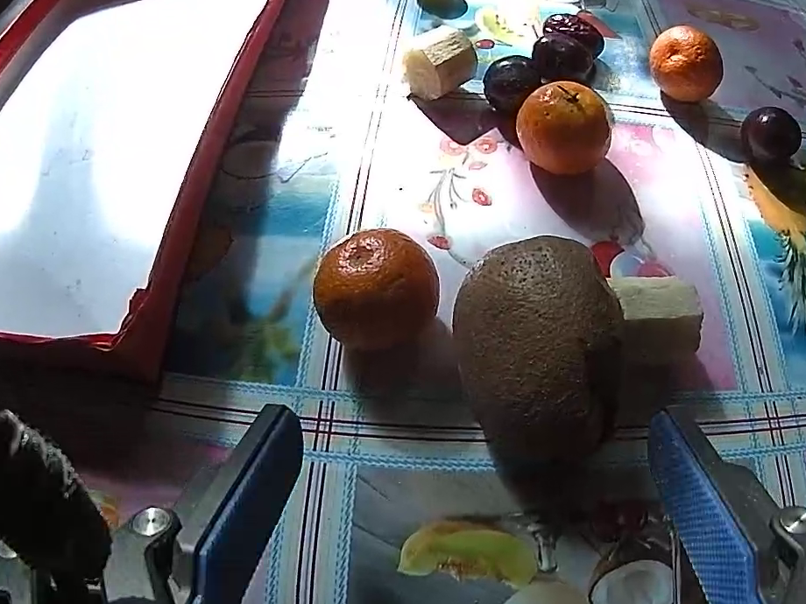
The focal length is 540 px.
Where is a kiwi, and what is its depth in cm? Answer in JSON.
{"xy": [536, 316], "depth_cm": 12.8}
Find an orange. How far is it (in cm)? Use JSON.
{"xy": [376, 284], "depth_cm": 14.5}
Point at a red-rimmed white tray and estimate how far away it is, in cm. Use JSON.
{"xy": [45, 206], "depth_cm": 18.4}
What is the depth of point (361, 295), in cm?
14.4
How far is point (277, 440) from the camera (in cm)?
10.1
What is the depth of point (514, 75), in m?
0.21
